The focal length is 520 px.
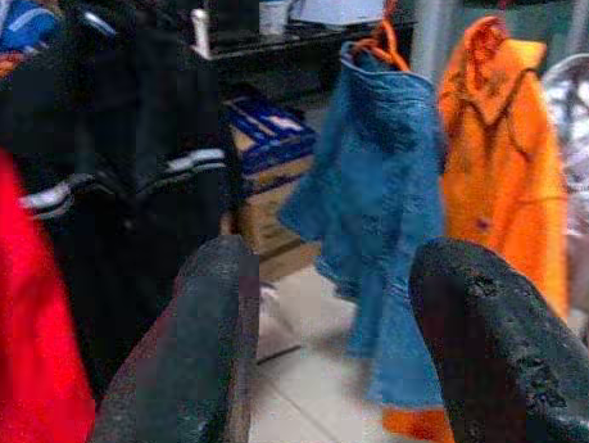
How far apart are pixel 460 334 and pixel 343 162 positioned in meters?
0.658

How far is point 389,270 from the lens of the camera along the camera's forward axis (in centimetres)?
67.4

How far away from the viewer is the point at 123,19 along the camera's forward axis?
649 millimetres

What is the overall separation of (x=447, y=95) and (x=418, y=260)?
0.660m

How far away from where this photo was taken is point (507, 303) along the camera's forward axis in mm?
71

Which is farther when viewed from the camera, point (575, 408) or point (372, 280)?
point (372, 280)

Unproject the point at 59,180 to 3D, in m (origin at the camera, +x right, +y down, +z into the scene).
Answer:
(-0.269, -0.048, 0.601)

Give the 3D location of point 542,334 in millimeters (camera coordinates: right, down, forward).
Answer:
(31, 14, 66)

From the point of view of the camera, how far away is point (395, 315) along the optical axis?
2.168 ft

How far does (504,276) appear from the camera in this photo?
7.7 cm

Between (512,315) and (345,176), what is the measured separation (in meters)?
0.662

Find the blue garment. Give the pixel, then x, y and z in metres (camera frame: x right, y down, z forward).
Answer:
(384, 215), at (0.116, -0.009, 0.670)

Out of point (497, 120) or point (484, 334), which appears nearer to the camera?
point (484, 334)

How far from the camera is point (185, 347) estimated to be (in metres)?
0.065

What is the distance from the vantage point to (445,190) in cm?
69.3

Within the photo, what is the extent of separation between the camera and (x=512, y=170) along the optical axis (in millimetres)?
563
